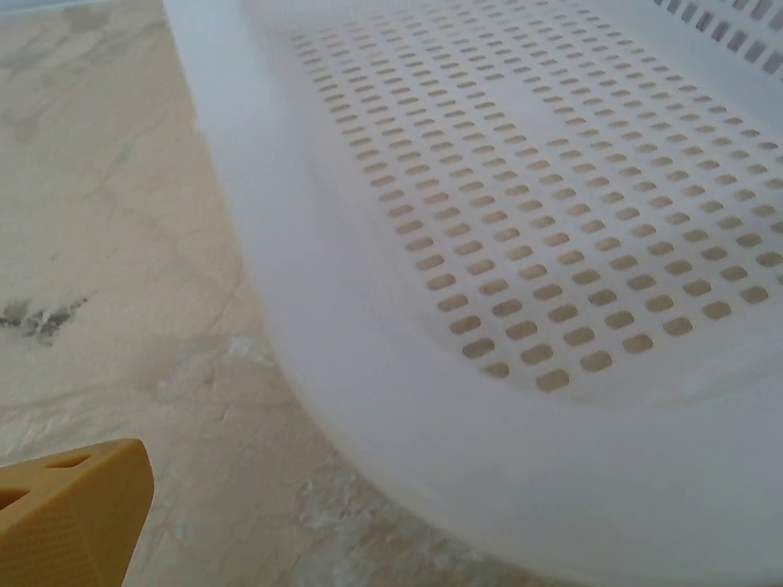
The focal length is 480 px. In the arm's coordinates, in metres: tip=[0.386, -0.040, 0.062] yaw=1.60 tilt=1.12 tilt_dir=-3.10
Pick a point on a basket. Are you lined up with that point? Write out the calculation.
Basket: pixel (507, 207)
Going straight down, the gripper lands at: (397, 520)
Error right in the image ≈ 0.045 m
Error up in the image ≈ 0.118 m
Image right, in the arm's axes = (cos(yaw), sin(yaw)) = (cos(1.60), sin(1.60)) = (-0.029, 1.000)
Image up, in the arm's axes = (-sin(yaw), cos(yaw)) = (-1.000, -0.029)
Move = error right × image right + error up × image up = 0.045 × (-0.029, 1.000) + 0.118 × (-1.000, -0.029) = (-0.119, 0.042) m
New position = tip + move = (0.386, -0.040) + (-0.119, 0.042) = (0.267, 0.002) m
Distance to move = √((-0.119)² + 0.042²) = 0.126 m
Lined up (within 0.02 m)? 0.126 ≥ 0.02, so no
